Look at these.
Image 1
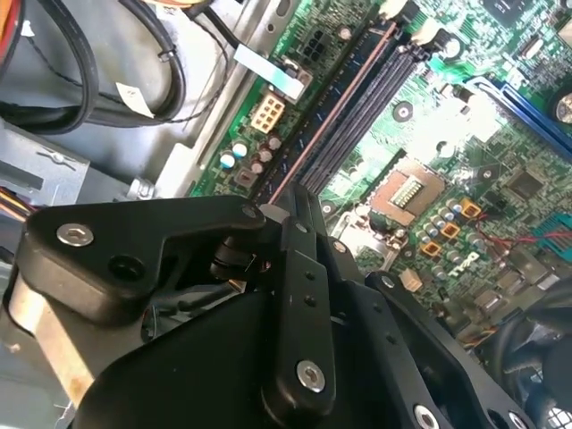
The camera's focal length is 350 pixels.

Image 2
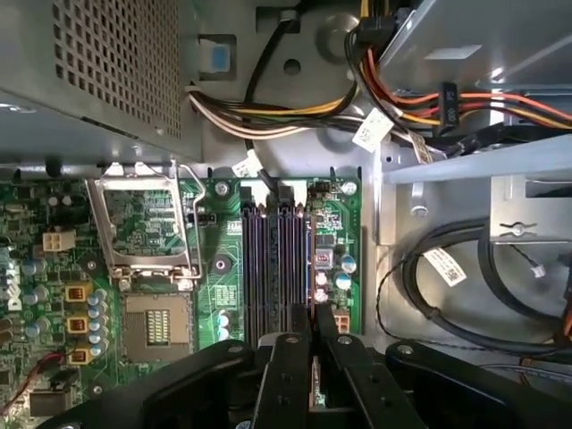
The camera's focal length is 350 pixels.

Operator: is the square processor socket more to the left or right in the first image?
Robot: right
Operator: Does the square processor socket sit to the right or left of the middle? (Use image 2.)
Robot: left
